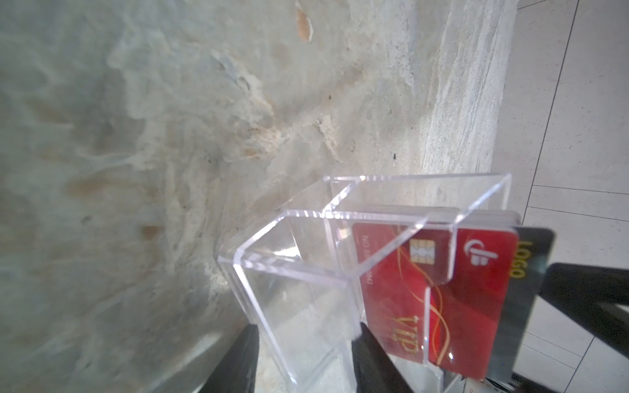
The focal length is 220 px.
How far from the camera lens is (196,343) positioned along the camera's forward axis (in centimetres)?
7.7

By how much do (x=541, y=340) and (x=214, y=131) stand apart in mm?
811

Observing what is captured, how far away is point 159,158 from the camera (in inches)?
2.38

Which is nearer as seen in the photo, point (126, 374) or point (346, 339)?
point (126, 374)

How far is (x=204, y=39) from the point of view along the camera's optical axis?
6.2cm

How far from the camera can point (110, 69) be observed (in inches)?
2.01

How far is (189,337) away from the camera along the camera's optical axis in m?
0.07

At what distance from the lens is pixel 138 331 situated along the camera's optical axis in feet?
0.21

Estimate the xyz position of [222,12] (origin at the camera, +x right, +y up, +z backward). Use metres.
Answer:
(-0.024, 0.053, -0.064)

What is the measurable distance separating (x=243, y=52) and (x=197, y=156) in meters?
0.03

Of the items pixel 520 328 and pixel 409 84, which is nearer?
pixel 520 328

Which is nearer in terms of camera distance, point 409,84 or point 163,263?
point 163,263

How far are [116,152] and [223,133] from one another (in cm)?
2.8

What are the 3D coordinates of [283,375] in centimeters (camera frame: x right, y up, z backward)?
(-1.0, -7.9, -11.0)

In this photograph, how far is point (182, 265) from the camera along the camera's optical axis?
0.227ft

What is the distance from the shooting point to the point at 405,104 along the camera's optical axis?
140 millimetres

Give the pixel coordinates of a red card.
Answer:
(442, 307)

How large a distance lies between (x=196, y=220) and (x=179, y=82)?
0.04 metres
